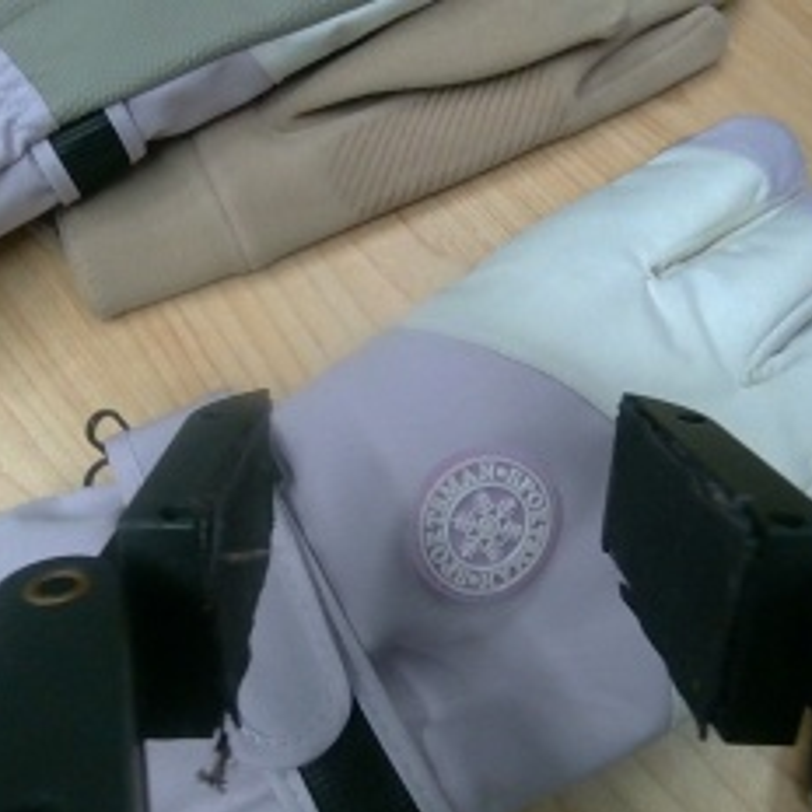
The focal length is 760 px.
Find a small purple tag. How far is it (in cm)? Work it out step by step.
Pixel: (488, 509)
Edges: (486, 453), (486, 596)
Apparent size = 596 - 453 = 143 px
Physical size ≈ 2.7 cm
Depth = focal length · physical size / apparent size = 760 · 2.7 / 143 = 14.3 cm
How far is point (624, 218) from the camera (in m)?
0.172
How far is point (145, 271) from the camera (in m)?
0.205
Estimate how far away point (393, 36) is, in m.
0.208
